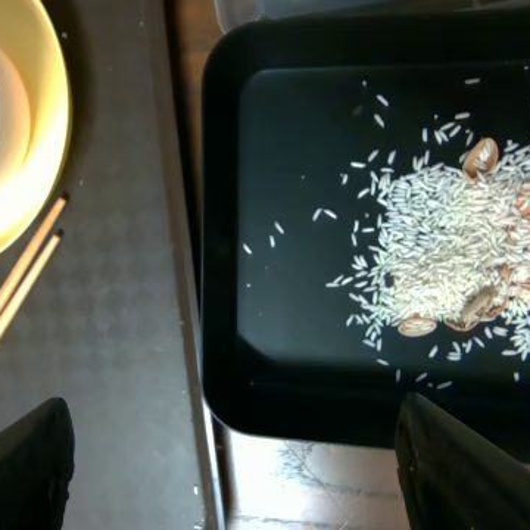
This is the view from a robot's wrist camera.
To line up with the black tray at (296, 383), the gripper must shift right.
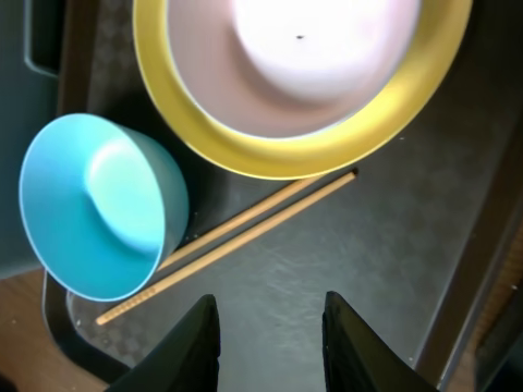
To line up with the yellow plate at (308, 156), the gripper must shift right.
